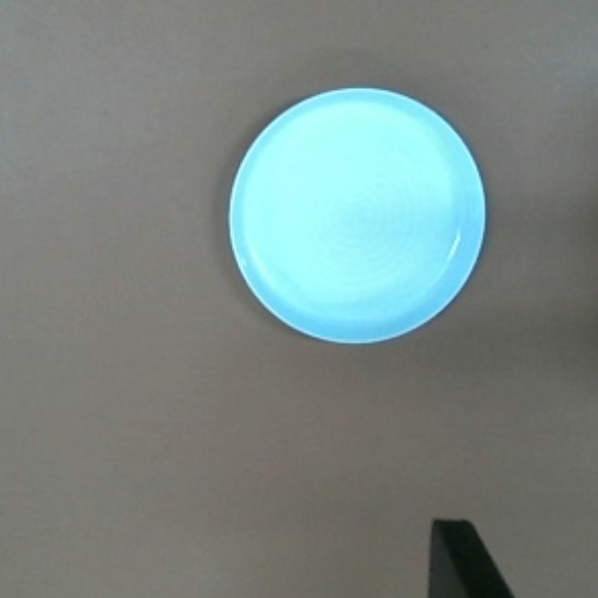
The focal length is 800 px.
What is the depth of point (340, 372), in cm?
61.5
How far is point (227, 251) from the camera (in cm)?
60.2
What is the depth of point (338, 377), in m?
0.616
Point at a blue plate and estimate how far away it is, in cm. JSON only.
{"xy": [358, 218], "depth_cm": 59.3}
